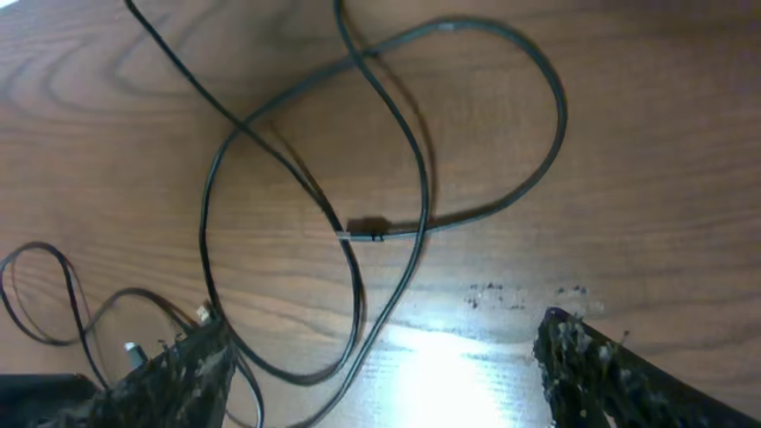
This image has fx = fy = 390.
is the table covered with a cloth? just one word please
no
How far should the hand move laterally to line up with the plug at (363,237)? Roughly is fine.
1 centimeter left
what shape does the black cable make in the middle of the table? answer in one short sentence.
it curves around in big, loose, overlapping loops.
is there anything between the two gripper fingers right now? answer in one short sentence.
no, the space between the fingers is empty, with just the tabletop showing.
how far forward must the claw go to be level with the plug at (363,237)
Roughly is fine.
18 centimeters
